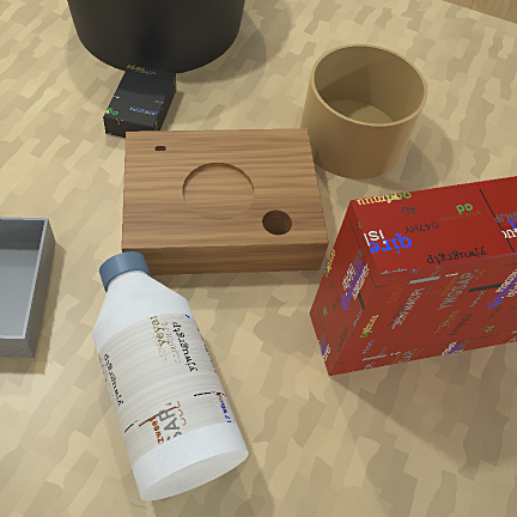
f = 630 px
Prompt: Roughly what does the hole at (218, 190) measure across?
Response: About 4.9 cm.

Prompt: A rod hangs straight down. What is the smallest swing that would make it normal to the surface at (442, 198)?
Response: About 0 deg.

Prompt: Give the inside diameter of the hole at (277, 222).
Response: About 2.0 cm.

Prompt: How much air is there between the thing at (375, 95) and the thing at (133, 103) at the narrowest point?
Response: About 10.9 cm.

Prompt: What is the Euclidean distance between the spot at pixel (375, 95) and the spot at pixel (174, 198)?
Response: About 20.5 cm.

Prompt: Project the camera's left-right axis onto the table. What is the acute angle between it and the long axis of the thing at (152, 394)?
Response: About 66 deg.

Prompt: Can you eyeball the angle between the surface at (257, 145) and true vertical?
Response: About 90 deg.

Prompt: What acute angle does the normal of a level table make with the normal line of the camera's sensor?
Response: About 31 deg.

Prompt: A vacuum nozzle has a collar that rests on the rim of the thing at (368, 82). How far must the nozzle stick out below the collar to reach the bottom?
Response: About 5.8 cm.

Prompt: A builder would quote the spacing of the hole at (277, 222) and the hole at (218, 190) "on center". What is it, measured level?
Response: About 4.7 cm.

